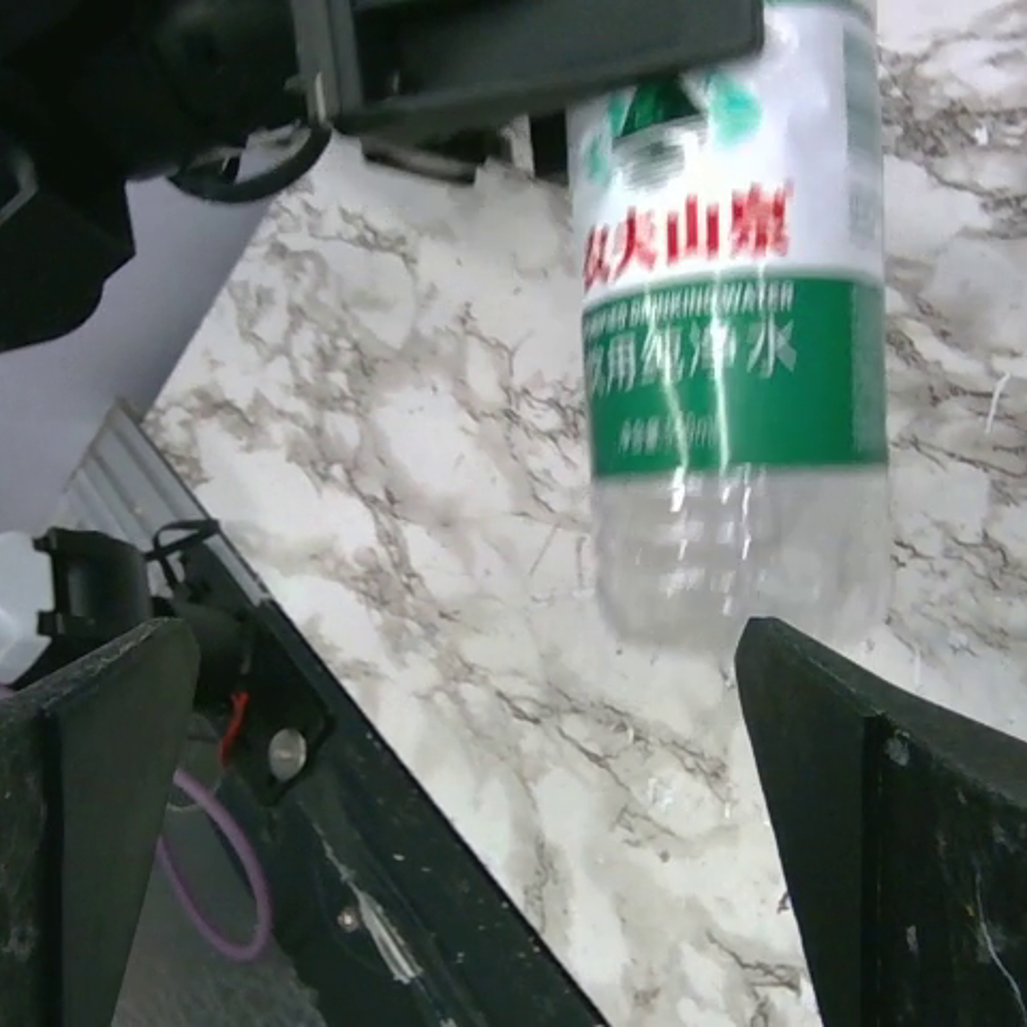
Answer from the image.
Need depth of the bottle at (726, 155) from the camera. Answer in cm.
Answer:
around 17.4 cm
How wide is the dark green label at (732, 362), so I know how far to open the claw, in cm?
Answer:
around 3.5 cm
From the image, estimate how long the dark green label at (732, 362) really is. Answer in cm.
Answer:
around 5.8 cm
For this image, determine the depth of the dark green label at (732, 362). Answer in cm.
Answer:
around 17.4 cm
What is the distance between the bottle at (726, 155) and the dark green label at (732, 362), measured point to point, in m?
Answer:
around 0.039 m
